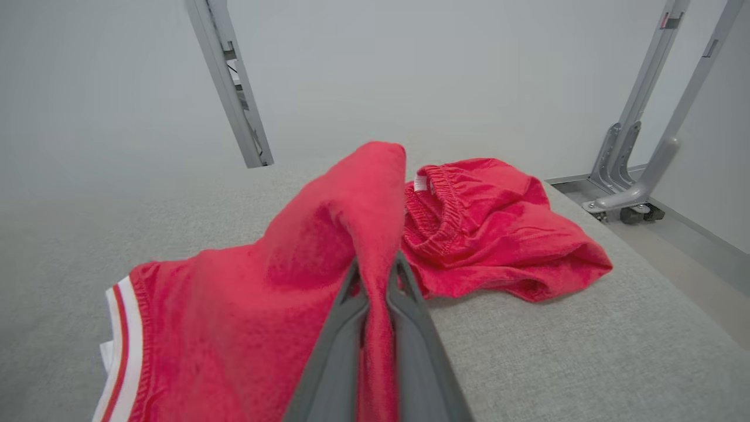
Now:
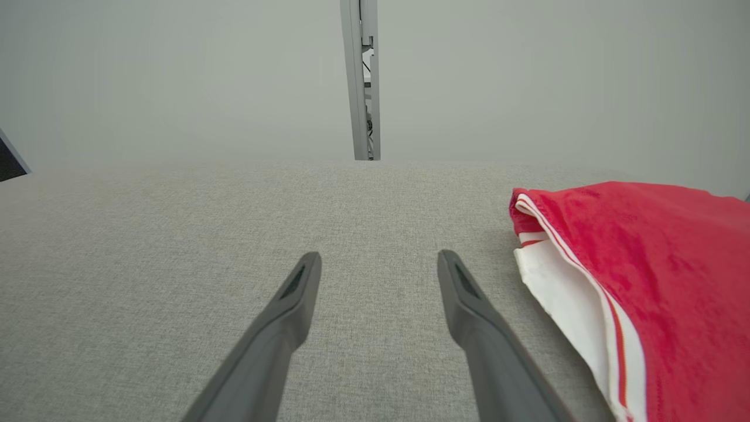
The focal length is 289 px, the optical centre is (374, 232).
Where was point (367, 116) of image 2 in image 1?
[245, 118]
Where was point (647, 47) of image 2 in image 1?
[490, 24]
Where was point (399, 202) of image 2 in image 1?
[256, 208]
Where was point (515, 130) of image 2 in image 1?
[394, 115]
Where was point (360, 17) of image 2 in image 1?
[213, 22]
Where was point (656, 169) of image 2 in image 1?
[522, 132]
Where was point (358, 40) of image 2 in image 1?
[217, 47]
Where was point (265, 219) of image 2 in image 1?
[112, 253]
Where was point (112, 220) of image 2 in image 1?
out of view
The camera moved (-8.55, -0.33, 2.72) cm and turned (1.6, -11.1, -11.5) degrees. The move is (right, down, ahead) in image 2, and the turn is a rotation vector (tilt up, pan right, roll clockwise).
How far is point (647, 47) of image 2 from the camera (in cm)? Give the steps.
In image 1: (490, 24)
Lens distortion: too large to triangulate
Depth ~ 53.4 cm
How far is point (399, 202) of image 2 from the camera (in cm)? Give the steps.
In image 1: (256, 208)
Lens distortion: small
With the camera's turn undone = (256, 208) rotated by (-1.6, 11.1, 11.5) degrees = (323, 201)
Parallax in x = 323 - 399 = -76 px
Pixels from centre = 323 - 374 = -51 px
Depth = (focal length * move right - pixels from centre * move ahead) / parallax = (289 * (-8.55) - (-51) * 2.72) / (-76) = (-2470.95 - (-138.72)) / (-76) = -2332.23 / (-76) = 30.7 cm
